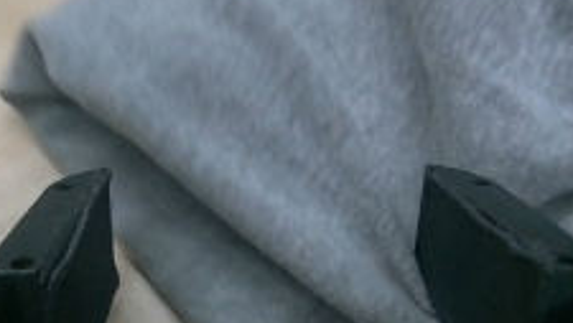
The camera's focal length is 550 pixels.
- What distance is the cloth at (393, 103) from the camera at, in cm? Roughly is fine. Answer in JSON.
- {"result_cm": 12}
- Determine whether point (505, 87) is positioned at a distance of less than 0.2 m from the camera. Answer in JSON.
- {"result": true}
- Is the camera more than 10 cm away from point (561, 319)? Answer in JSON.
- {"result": false}
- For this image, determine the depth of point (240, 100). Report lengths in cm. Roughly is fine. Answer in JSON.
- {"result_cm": 12}
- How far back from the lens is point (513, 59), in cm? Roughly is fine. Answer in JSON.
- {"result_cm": 13}
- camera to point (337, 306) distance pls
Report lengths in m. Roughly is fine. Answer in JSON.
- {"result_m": 0.09}
